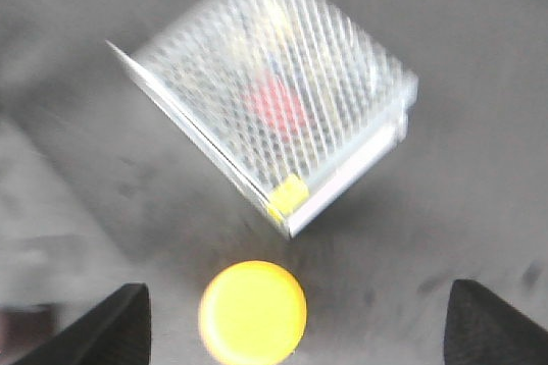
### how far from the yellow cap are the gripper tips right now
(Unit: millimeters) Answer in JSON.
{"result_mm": 72}

